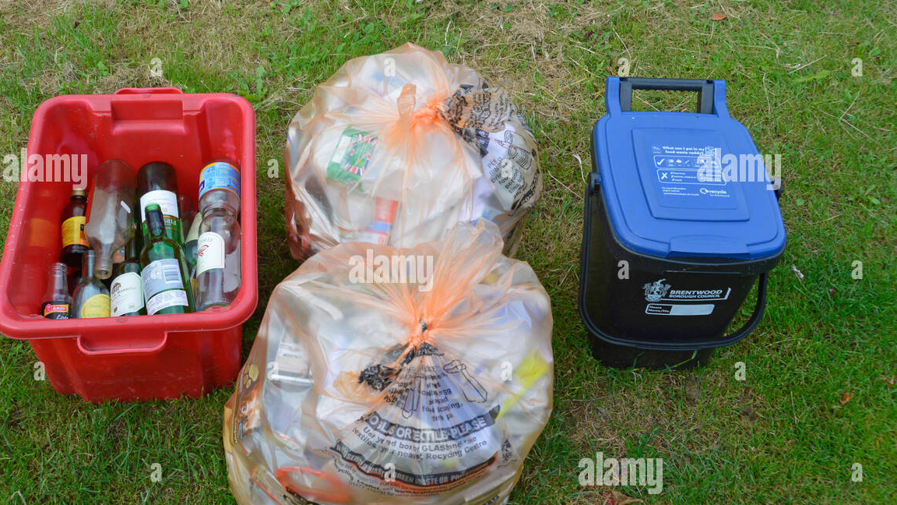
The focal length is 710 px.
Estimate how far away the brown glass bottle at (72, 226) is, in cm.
221.7
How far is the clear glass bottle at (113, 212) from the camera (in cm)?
226.8
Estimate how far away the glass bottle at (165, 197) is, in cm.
227.7
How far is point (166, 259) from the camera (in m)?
1.964
